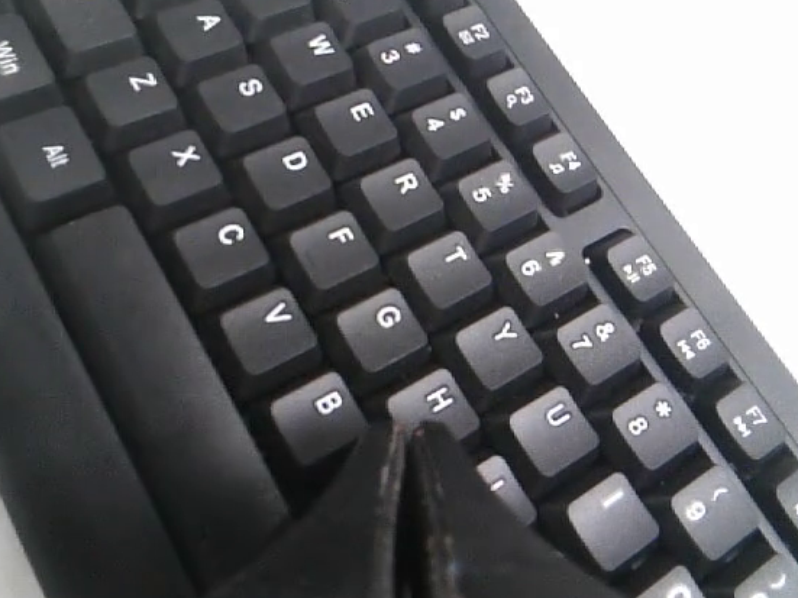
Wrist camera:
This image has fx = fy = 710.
- How far is the keyboard at (296, 167) laterally from where the fingertips are?
- 0.021 meters to the left.
- How much distance separates the camera from the keyboard at (296, 167)?
- 0.145 meters.
- In the end effector's frame, where vertically is the keyboard at (296, 167) compared with the gripper's line of pointing?
- 0.050 meters up.
